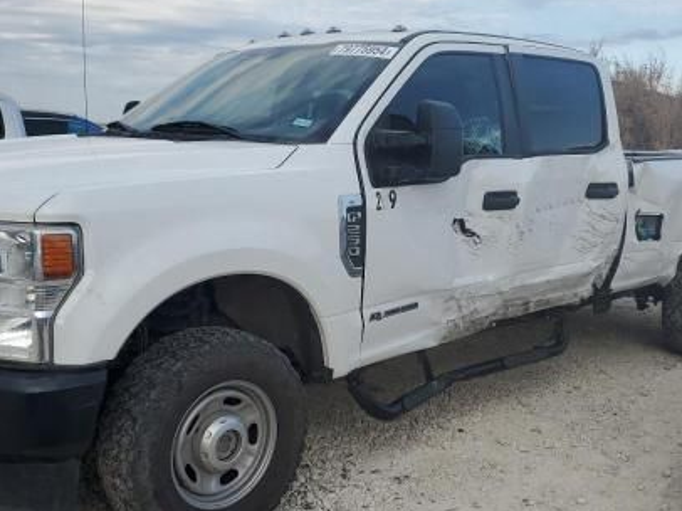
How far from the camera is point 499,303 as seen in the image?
14.7ft

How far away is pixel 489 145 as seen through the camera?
4398 millimetres

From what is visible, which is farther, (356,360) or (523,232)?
(523,232)

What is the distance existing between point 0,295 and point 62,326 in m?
0.23

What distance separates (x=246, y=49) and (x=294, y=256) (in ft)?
5.96

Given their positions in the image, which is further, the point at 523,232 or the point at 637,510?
the point at 523,232

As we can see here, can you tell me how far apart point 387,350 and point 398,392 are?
132 centimetres

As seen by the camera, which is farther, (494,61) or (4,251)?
(494,61)

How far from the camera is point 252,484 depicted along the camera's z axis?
3360 mm

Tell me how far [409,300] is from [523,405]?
4.91ft

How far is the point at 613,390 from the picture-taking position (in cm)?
543

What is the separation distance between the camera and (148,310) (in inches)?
116

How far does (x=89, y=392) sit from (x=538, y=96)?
3.05 m

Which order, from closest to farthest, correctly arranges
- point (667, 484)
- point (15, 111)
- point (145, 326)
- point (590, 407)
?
point (145, 326)
point (667, 484)
point (590, 407)
point (15, 111)

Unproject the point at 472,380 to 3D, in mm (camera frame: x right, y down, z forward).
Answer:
(835, 794, 5521)

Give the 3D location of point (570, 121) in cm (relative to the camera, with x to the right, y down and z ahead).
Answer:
(130, -75, 502)

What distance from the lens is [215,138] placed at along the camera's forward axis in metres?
3.80

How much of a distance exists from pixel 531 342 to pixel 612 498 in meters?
2.54

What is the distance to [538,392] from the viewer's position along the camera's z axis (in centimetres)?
531

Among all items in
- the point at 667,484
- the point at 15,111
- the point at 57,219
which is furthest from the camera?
the point at 15,111

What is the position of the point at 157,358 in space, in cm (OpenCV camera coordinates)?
(-66, 37, 309)

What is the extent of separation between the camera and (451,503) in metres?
3.78

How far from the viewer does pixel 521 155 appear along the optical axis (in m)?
4.55
